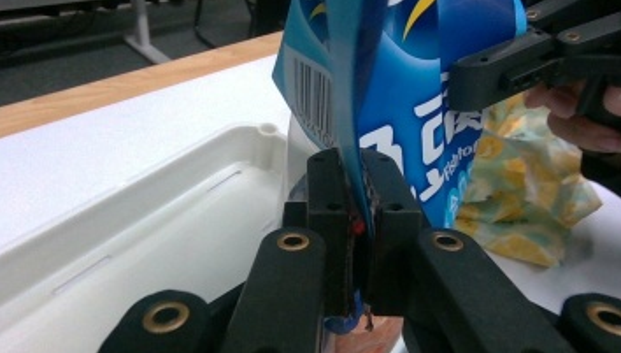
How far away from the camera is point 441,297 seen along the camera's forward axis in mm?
63

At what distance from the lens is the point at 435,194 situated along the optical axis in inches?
5.63

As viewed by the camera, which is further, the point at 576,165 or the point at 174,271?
the point at 576,165

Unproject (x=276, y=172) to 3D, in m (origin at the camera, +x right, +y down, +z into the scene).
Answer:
(-0.029, -0.003, 0.320)

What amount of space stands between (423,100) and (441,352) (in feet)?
0.229

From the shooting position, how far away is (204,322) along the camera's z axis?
56 millimetres

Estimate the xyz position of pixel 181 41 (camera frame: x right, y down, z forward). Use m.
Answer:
(-0.653, -0.684, 1.915)

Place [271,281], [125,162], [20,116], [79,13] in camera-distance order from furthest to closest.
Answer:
[79,13], [20,116], [125,162], [271,281]

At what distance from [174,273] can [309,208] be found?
187 millimetres

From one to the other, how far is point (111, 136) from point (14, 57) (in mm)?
1706

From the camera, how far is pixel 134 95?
16.49 inches

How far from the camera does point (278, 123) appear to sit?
0.387 m

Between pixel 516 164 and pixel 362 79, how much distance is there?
225mm

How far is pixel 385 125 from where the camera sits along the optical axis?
0.345 feet

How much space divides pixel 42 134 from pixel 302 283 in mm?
344

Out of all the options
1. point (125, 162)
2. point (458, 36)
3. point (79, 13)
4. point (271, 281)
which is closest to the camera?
point (271, 281)

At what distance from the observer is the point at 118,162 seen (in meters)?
0.308

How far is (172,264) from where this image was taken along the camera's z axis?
24.3cm

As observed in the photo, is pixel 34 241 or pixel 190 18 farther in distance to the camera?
pixel 190 18

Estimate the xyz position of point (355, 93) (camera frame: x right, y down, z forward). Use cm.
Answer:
(0.9, -1.7, 7.8)

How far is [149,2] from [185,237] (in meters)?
2.361

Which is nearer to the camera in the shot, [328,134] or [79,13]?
[328,134]

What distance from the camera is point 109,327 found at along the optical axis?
207 millimetres
